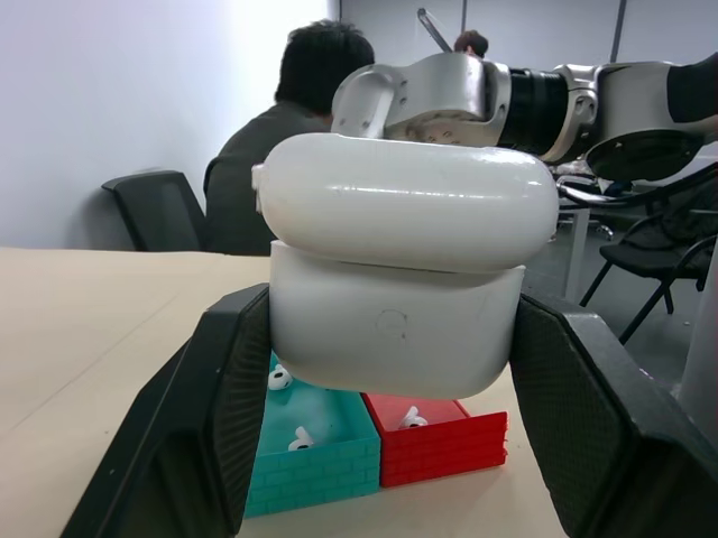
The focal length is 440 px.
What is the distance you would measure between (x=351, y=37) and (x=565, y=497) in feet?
3.211

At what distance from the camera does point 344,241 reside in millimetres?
80

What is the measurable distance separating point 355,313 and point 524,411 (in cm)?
3.9

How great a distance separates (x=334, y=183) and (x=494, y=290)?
3.7 cm

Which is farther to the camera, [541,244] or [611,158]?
[611,158]

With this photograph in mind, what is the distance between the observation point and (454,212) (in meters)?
0.077

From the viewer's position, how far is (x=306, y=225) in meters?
0.080

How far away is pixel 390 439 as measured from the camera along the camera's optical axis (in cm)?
25.3

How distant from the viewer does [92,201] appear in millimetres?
960

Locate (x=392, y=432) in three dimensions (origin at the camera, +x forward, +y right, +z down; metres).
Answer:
(0.253, 0.018, 0.092)

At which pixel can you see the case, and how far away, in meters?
(395, 318), 0.086 meters

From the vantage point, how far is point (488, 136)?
268 mm

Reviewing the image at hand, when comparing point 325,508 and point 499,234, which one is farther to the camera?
point 325,508

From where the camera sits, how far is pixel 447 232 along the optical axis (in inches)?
3.05

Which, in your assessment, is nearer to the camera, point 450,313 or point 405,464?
point 450,313

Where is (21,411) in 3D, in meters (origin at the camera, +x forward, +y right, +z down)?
(0.337, -0.262, 0.109)

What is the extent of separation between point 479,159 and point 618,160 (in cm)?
25.3

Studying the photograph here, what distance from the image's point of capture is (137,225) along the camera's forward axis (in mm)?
1039
